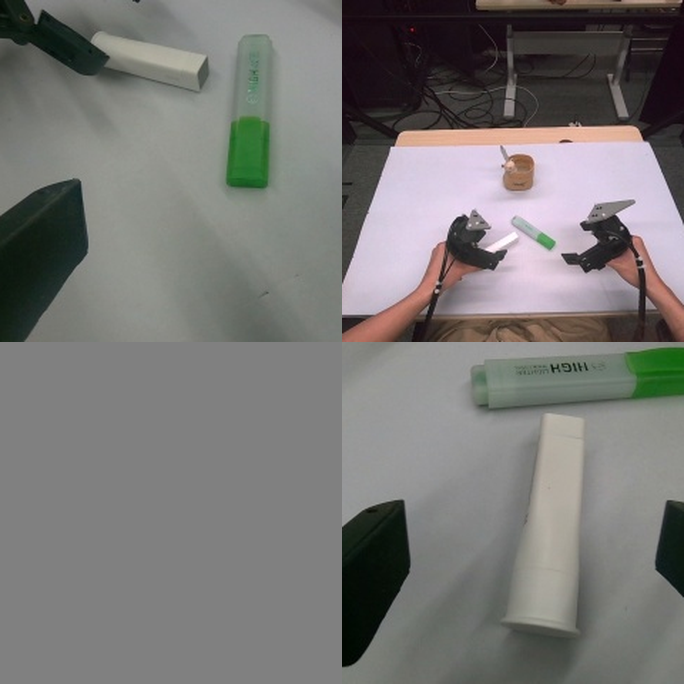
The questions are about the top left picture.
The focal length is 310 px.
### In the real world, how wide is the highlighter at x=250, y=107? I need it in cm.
2.3

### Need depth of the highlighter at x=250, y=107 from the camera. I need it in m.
0.194

